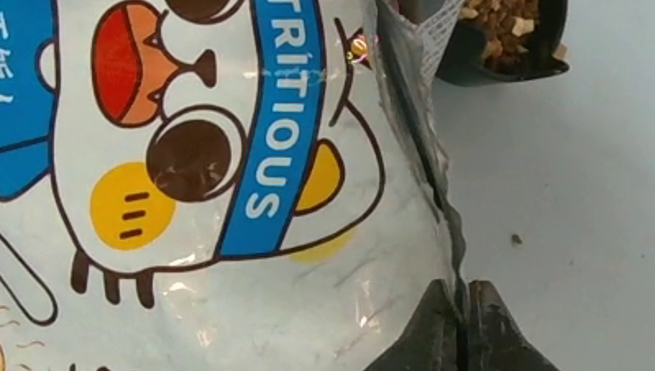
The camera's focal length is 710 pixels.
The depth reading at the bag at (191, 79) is 205 millimeters.
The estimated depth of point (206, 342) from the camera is 187 millimeters.
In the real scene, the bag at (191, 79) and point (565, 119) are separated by 410 millimeters, point to point.
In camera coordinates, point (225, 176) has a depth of 196 millimeters.
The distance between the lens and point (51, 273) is 207 millimeters.
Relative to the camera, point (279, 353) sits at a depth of 177 millimeters.
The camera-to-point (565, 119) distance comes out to 546 millimeters.
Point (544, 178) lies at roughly 532 millimeters from the camera.
